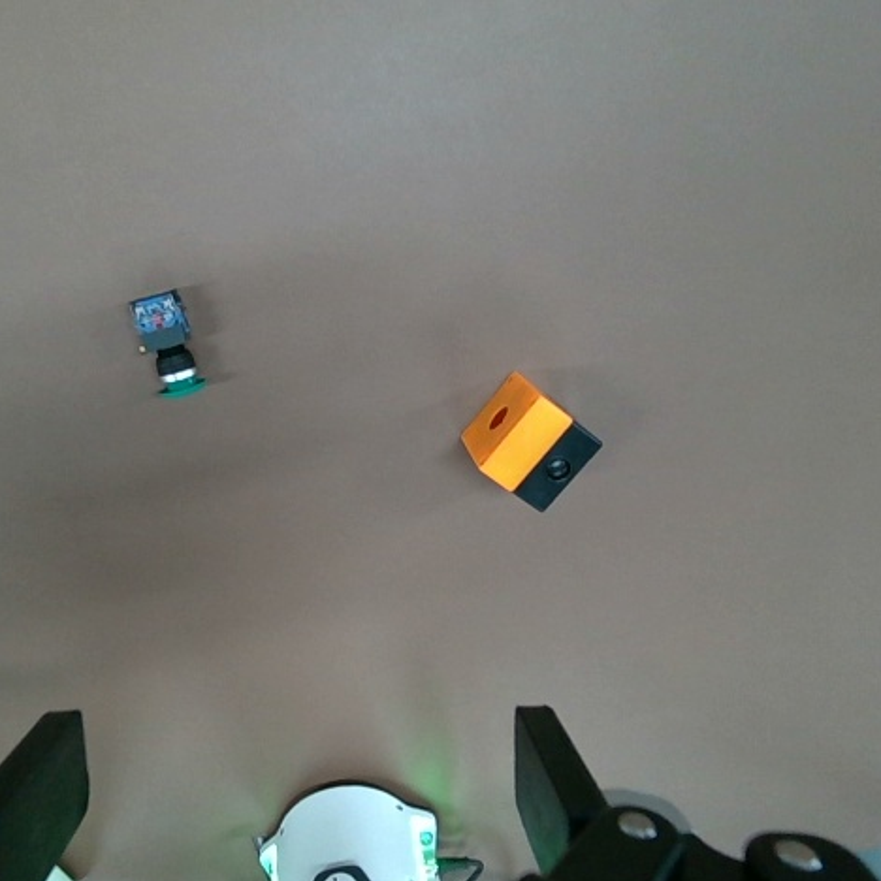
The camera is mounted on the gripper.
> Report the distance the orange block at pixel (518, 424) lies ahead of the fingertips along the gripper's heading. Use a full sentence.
The fingertips would draw level with the orange block at pixel (518, 424) after a forward move of 0.38 m.
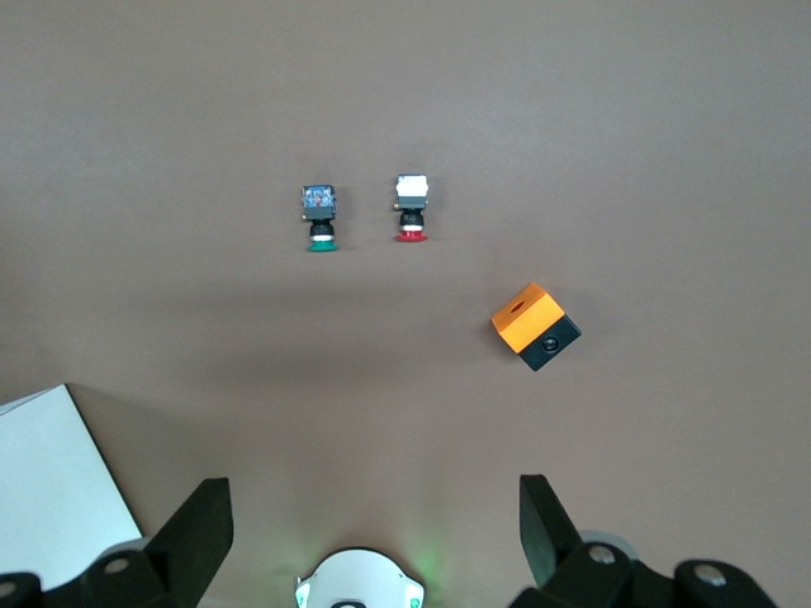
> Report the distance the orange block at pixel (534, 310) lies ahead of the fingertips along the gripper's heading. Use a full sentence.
The fingertips would draw level with the orange block at pixel (534, 310) after a forward move of 0.40 m.
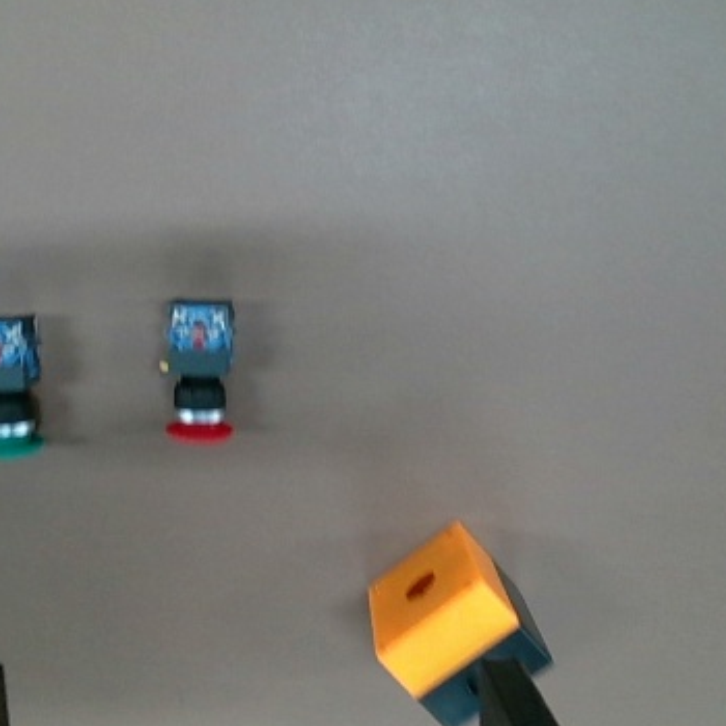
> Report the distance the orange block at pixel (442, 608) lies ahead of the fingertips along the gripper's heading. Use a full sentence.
The fingertips would draw level with the orange block at pixel (442, 608) after a forward move of 0.25 m.
